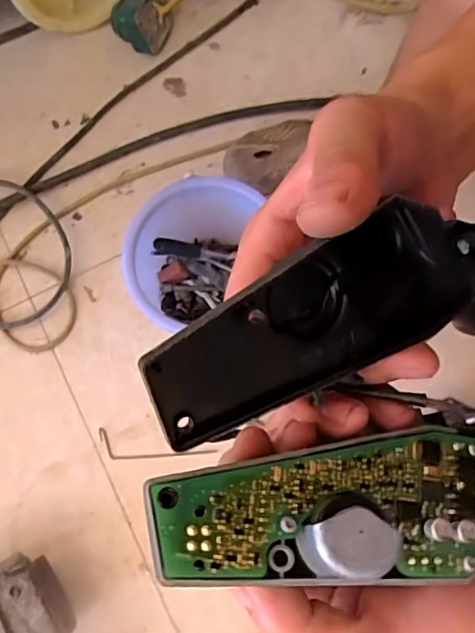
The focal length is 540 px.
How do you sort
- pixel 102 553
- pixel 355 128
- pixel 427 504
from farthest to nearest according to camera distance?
pixel 102 553
pixel 355 128
pixel 427 504

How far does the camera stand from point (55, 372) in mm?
755

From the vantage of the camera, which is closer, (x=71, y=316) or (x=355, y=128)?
(x=355, y=128)

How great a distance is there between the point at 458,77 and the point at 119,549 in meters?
0.678

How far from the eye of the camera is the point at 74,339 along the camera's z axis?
2.510 ft

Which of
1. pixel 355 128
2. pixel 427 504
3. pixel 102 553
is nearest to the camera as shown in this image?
pixel 427 504

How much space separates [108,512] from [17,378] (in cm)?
22.8

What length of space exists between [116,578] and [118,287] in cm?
40.5

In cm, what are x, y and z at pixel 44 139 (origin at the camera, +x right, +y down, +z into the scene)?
(-30.6, -27.0, 84.3)

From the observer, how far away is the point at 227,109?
86.4cm

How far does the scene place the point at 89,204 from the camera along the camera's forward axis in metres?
0.823

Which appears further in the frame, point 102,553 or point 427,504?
point 102,553

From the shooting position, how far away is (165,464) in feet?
2.419

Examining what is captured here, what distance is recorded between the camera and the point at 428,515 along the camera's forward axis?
162mm

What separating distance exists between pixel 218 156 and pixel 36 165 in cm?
28.0

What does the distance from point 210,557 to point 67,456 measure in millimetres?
639

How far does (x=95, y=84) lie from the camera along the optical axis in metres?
0.865

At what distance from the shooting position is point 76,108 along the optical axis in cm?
84.8

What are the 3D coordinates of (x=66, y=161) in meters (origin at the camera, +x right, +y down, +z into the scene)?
(-0.265, -0.231, 0.825)

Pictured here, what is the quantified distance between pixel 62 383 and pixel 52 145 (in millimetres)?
370

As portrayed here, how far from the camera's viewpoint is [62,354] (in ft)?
2.496

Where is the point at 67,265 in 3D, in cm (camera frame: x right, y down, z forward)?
(-25.1, -6.9, 77.7)
